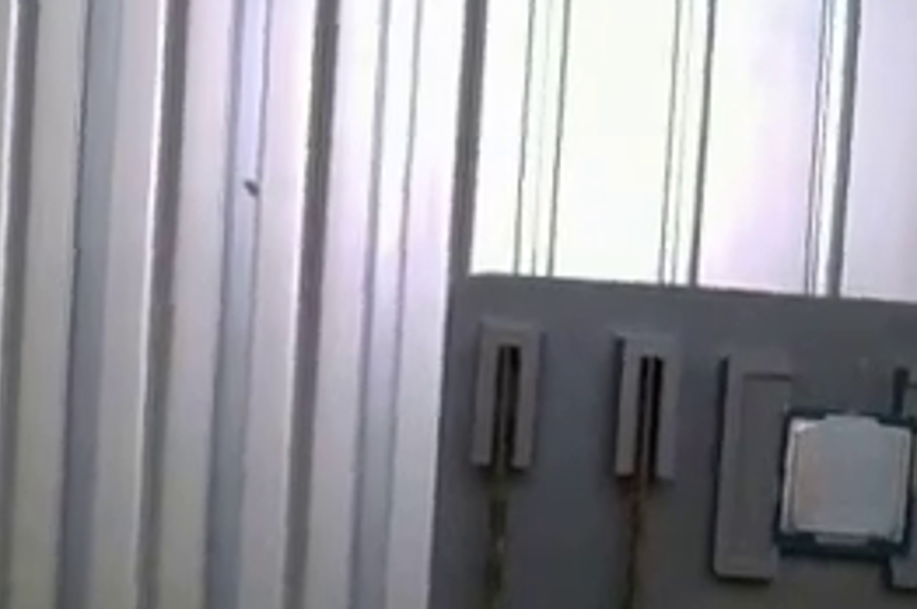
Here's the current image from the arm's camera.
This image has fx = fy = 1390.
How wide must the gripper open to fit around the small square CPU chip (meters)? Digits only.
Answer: 0.033
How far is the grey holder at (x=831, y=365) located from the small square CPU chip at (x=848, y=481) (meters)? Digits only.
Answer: 0.031
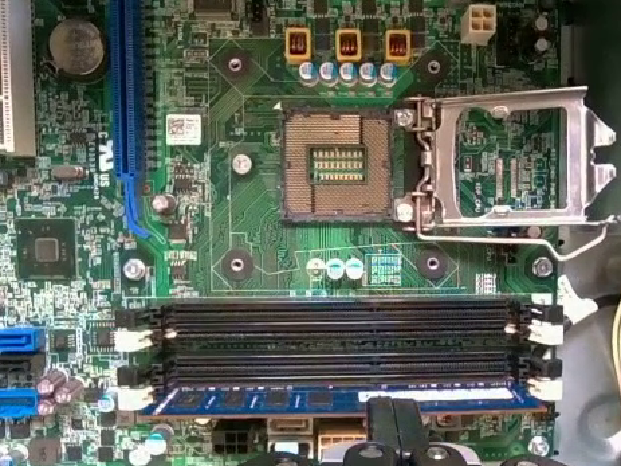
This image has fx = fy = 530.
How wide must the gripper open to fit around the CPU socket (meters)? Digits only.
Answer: 0.041
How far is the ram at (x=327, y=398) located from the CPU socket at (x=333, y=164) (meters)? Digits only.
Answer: 0.086
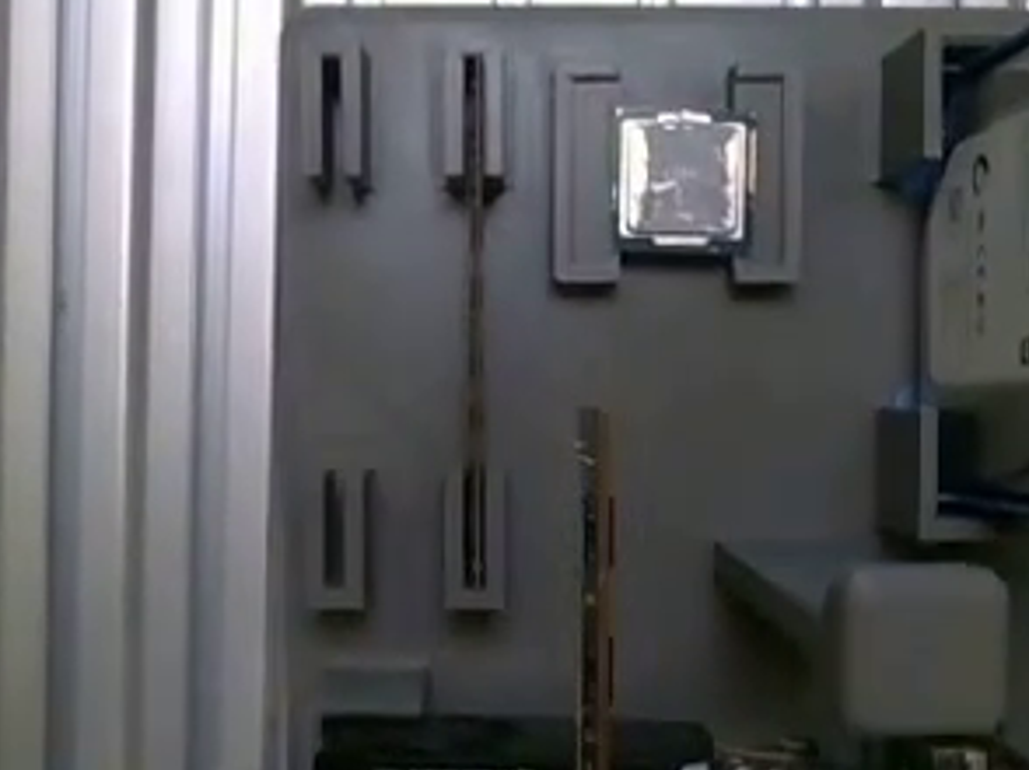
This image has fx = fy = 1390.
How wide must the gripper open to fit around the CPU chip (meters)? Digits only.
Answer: 0.035
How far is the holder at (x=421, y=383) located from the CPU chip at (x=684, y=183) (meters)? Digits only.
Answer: 0.085
